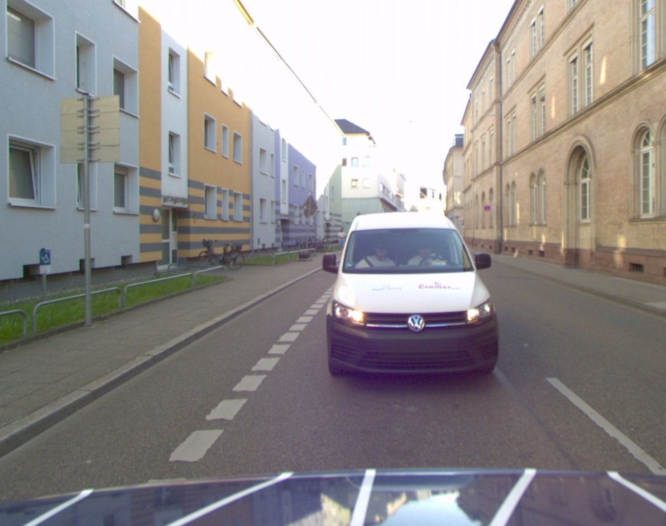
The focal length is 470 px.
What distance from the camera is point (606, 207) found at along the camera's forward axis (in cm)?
1498

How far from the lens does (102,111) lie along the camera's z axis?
7.12 meters

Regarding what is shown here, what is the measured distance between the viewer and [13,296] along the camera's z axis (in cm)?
993

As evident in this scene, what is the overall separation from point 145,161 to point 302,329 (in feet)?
29.0

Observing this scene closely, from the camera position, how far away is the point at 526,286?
45.5 feet

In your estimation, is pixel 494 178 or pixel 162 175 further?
pixel 494 178

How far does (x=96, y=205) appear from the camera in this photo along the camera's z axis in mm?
12051

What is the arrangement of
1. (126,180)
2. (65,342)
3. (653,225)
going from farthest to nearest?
(126,180) → (653,225) → (65,342)

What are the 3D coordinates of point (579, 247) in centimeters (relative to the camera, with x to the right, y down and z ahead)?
(1003, -65, 1837)

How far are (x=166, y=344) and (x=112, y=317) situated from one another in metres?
2.26

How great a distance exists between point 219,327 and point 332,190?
38.3 m

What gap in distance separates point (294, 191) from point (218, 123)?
41.5 feet

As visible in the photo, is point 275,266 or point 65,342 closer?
point 65,342

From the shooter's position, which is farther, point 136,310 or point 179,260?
point 179,260

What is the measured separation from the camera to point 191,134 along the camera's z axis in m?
17.2

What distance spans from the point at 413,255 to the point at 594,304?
21.4ft

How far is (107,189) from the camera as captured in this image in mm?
12472

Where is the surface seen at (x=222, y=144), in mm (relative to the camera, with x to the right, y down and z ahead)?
(-4632, -5116, 20343)

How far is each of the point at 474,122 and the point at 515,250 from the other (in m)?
16.4

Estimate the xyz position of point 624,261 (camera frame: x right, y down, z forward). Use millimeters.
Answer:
(8916, -62, 13729)

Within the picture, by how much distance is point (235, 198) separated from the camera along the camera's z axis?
74.3 feet

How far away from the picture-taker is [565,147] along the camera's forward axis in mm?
18652

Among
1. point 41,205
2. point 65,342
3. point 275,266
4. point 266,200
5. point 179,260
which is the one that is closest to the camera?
point 65,342
